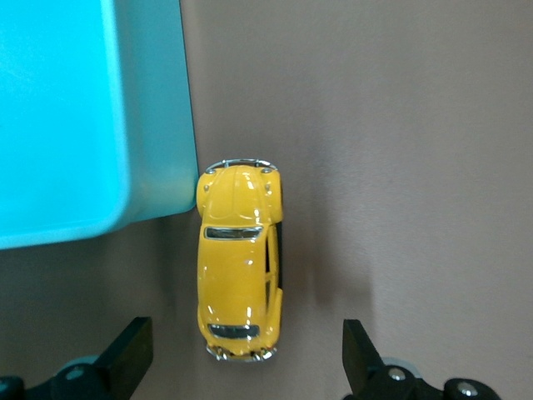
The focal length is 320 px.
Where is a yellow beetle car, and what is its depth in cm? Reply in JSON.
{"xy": [240, 267], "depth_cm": 16.2}
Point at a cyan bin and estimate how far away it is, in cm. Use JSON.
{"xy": [75, 117], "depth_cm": 20.7}
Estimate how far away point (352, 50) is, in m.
0.19
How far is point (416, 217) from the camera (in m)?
0.19
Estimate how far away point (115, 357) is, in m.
0.12
